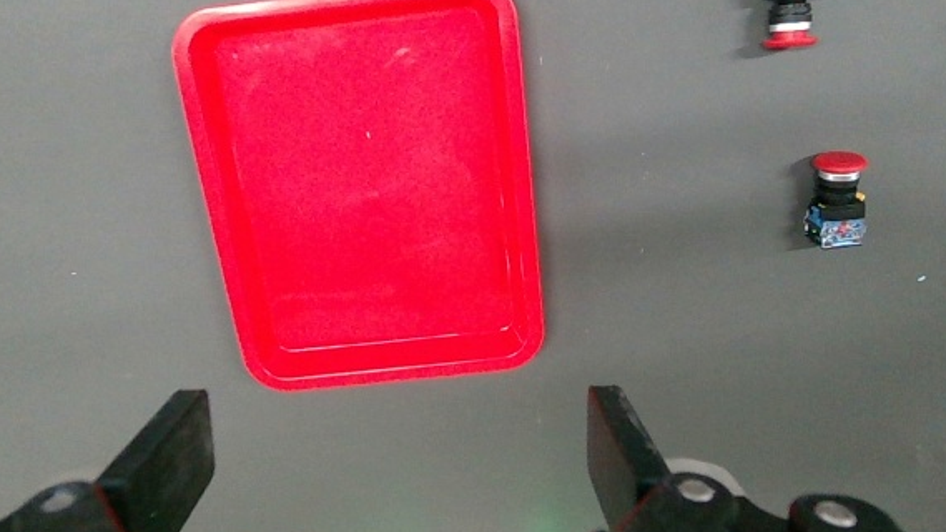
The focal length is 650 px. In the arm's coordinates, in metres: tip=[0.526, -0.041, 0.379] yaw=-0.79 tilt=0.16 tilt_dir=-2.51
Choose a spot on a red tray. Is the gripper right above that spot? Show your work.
Red tray: at (358, 117)
Going straight down, the gripper lands at: (440, 149)
Gap right in the picture: about -0.067 m
Gap up in the picture: about 0.028 m
Picture right, in the arm's axes = (cos(yaw), sin(yaw)) = (cos(-0.79), sin(-0.79)) = (0.704, -0.710)
Picture up, in the arm's axes = (-sin(yaw), cos(yaw)) = (0.710, 0.704)
Move = gap right * picture right + gap up * picture up = -0.067 * (0.704, -0.710) + 0.028 * (0.710, 0.704) = (-0.027, 0.067) m
Goal = tip + move = (0.526, -0.041) + (-0.027, 0.067) = (0.499, 0.026) m
Distance to move = sqrt((-0.027)^2 + 0.067^2) = 0.072 m
Lined up (within 0.02 m)? 0.072 >= 0.02, so no
